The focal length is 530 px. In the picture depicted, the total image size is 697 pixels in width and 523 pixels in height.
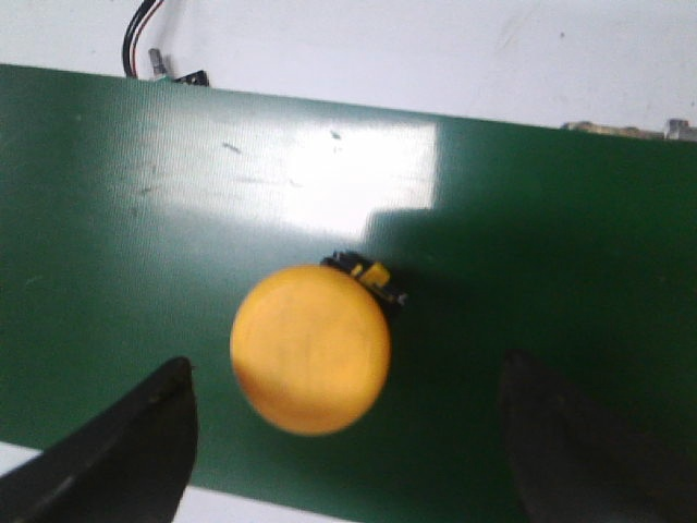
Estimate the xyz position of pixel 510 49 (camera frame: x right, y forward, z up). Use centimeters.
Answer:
(7.8, 25.6, 9.4)

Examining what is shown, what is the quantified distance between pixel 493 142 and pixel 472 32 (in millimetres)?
96

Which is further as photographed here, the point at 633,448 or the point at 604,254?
the point at 604,254

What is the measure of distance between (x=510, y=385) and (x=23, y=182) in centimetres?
19.7

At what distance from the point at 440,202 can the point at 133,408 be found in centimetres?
13.1

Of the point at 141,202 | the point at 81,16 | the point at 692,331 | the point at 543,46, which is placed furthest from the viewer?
the point at 81,16

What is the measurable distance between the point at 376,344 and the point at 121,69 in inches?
8.94

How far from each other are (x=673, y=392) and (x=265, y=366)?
14.4cm

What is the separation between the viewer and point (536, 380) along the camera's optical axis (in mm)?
99

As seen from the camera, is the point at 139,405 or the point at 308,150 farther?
the point at 308,150

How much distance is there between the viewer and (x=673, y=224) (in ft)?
0.60

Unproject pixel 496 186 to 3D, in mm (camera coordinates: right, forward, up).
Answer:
(53, 190, 22)

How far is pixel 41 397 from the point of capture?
0.21 metres

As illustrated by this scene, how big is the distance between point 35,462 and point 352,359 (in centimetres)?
6.4

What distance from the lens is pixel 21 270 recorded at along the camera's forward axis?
21.3 centimetres

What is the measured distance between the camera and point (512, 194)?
0.19 meters

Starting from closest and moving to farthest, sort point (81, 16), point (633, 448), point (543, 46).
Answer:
point (633, 448), point (543, 46), point (81, 16)

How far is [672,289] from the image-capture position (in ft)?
0.60

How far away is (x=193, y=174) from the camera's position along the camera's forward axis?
204 millimetres

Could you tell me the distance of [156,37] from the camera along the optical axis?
276mm

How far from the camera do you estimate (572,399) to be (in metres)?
0.09

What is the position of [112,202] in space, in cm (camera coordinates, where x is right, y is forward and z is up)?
(-9.0, 20.8, 1.8)
